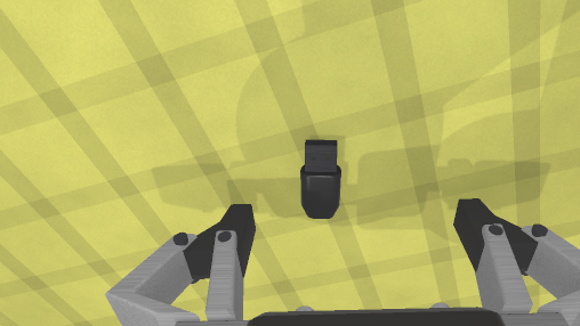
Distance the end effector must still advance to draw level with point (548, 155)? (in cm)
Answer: 0.8cm
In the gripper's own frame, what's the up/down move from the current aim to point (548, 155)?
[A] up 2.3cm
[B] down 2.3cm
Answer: A
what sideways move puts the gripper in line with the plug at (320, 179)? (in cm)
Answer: Left 1.4cm
